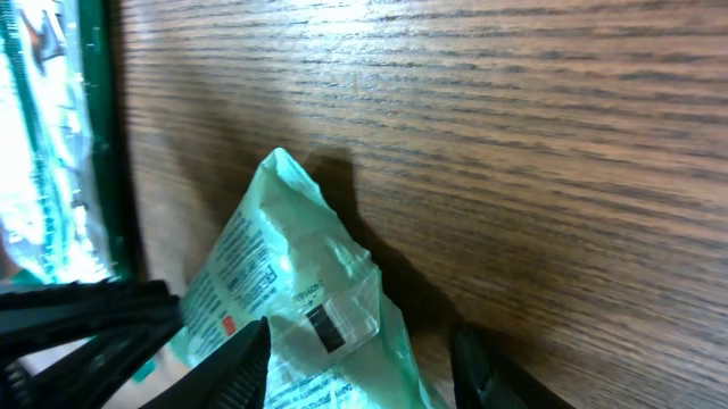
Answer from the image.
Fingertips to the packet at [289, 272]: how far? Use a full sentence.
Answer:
The packet at [289, 272] lies roughly 1.0 inches from the fingertips.
